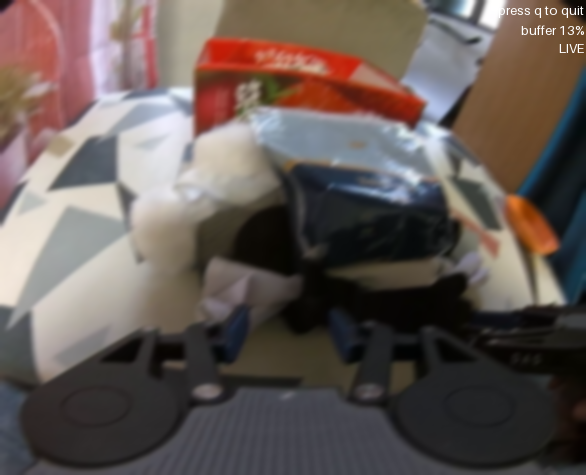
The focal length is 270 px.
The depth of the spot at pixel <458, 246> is 33 centimetres.
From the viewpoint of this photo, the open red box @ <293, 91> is 28 centimetres away.
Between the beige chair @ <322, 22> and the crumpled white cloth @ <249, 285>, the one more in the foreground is the crumpled white cloth.
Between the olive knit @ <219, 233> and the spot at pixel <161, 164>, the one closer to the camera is the olive knit @ <219, 233>.
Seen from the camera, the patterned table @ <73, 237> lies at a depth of 22 centimetres.
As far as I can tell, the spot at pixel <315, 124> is 22 centimetres from the camera.
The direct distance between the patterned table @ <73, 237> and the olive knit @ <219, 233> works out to 17 centimetres.
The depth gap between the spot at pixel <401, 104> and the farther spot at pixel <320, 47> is 14 centimetres.
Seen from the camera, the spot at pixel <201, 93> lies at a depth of 26 centimetres.
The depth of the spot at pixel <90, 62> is 37 centimetres.
